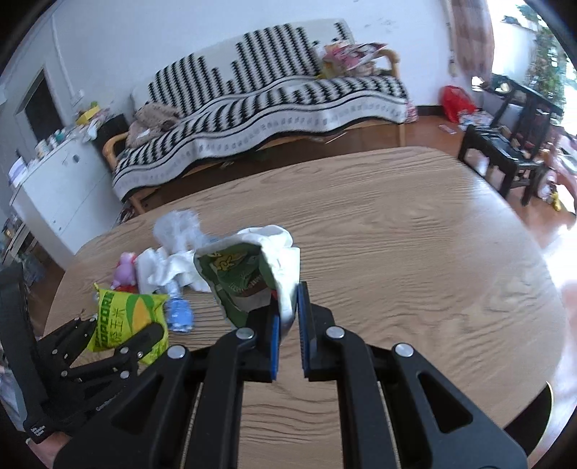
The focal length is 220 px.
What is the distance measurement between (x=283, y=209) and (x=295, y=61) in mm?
1282

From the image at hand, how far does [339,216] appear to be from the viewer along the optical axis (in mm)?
317

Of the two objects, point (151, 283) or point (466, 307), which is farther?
point (151, 283)

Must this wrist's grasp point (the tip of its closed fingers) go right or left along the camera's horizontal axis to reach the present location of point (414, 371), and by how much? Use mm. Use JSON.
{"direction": "right", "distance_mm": 41}

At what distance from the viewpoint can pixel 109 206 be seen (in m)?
1.30

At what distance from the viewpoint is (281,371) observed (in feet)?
0.63

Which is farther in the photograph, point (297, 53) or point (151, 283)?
point (297, 53)

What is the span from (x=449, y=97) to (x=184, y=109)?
2.20 meters

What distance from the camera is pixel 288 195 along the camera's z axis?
380mm

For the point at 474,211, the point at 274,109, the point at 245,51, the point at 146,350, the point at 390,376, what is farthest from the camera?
the point at 245,51

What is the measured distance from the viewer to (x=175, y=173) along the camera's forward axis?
968 millimetres

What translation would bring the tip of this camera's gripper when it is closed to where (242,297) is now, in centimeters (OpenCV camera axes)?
(-3.0, 0.2, 0.2)

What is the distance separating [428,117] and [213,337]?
7.294 ft

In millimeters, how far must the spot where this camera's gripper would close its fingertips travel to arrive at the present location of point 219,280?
46

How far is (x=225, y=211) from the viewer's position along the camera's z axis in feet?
1.29

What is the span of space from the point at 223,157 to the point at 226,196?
0.62m

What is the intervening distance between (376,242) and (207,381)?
0.26 metres

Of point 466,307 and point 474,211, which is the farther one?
point 474,211

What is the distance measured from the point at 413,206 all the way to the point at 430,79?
198.9cm

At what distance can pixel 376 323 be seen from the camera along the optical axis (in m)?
0.20

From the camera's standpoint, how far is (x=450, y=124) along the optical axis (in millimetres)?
1380

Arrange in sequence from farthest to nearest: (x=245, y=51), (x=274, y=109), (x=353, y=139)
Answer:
(x=353, y=139), (x=245, y=51), (x=274, y=109)

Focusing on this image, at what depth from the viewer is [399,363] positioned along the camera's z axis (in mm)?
60

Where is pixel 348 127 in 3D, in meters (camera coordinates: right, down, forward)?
(0.282, -0.512, 0.934)

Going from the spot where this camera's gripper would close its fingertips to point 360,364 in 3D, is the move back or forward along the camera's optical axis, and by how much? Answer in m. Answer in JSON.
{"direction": "back", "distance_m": 0.068}

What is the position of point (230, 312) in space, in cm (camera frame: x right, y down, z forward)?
(-4.0, 5.2, 14.1)

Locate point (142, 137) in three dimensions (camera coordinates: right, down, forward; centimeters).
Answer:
(-88.3, -59.0, 101.4)
